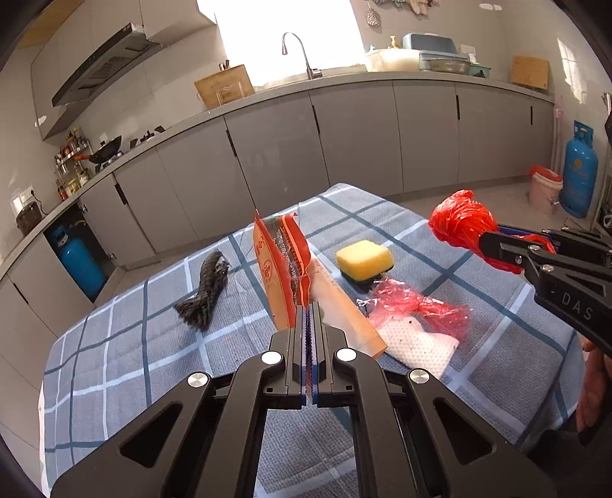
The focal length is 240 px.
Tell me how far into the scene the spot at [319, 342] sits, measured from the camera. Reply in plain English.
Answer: I'd say 0.091 metres.
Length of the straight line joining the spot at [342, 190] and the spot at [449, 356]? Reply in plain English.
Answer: Looks like 0.413 metres.
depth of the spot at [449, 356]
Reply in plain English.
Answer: 0.171 metres, roughly.
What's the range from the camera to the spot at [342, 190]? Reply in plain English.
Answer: The spot at [342, 190] sits about 0.510 metres away.
